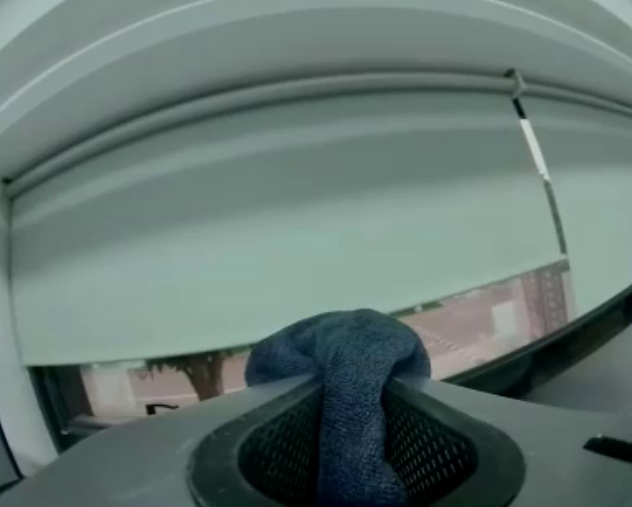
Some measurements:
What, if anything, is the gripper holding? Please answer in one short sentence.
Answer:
The gripper is holding a blue cloth.
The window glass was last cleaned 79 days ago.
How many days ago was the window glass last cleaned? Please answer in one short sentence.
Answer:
The window glass was last cleaned 79 days ago.
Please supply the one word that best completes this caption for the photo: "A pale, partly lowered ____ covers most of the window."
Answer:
Blind
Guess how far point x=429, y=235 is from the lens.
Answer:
About 55.4 cm.
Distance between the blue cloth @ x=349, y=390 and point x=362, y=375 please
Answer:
About 0.7 cm.
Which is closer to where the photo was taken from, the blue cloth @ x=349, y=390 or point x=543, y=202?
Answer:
The blue cloth @ x=349, y=390.
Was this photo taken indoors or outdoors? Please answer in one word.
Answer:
Indoors
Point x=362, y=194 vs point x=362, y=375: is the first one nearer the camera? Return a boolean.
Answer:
False
